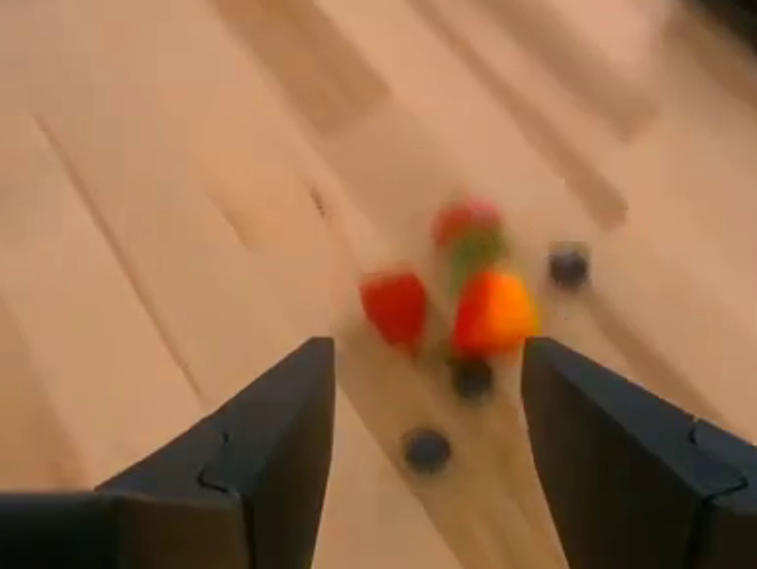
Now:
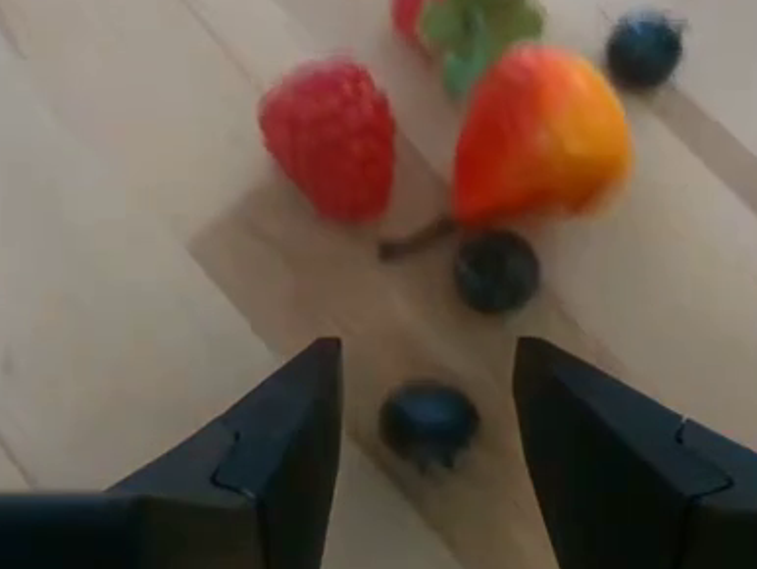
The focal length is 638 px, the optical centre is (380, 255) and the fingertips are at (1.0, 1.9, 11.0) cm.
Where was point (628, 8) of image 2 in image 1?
[560, 242]
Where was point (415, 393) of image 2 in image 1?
[421, 434]
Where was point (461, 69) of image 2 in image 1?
[464, 272]
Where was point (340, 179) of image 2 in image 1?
[397, 327]
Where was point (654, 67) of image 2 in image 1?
[575, 276]
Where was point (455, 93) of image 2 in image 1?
[461, 284]
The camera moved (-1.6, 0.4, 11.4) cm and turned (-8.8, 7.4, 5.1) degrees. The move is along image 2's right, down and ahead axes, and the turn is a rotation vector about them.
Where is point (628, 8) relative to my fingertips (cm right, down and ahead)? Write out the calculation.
In image 1: (560, 242)
Lens distortion: small
Without the rotation = (560, 242) rotated by (8.8, -7.4, -5.1) degrees = (470, 132)
Shift in x = 470 - 628 = -158 px
Pixels from centre = 470 - 380 = 90 px
Depth = (focal length · move right - pixels from centre · move ahead) / shift = (638 · (-1.6) - 90 · 11.4) / (-158) = (-1020.8 - 1026) / (-158) = -2046.8 / (-158) = 13.0 cm
Right of the camera = (x - centre x) · depth / focal length = (628 - 380) · 13.0 / 638 = 5.1 cm
Down from the camera = (y - centre y) · depth / focal length = (8 - 255) · 13.0 / 638 = -5.0 cm
Offset = (right, down, depth) - fingertips = (5.1, -5.0, 13.0) - (1.0, 1.9, 11.0) = (4.1, -6.9, 2.0) cm
Would closing now pinch that exact spot? no
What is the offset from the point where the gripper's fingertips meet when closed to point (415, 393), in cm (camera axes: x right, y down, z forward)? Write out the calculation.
In image 1: (421, 434)
Lens distortion: small
Without the rotation = (421, 434) rotated by (8.8, -7.4, -5.1) degrees = (349, 331)
Shift in x = 349 - 415 = -66 px
Pixels from centre = 349 - 380 = -31 px
Depth = (focal length · move right - pixels from centre · move ahead) / shift = (638 · (-1.6) - (-31) · 11.4) / (-66) = (-1020.8 - (-353.4)) / (-66) = -667.4 / (-66) = 10.1 cm
Right of the camera = (x - centre x) · depth / focal length = (415 - 380) · 10.1 / 638 = 0.6 cm
Down from the camera = (y - centre y) · depth / focal length = (393 - 255) · 10.1 / 638 = 2.2 cm
Offset = (right, down, depth) - fingertips = (0.6, 2.2, 10.1) - (1.0, 1.9, 11.0) = (-0.4, 0.3, -0.9) cm
Would closing now pinch that exact spot? yes
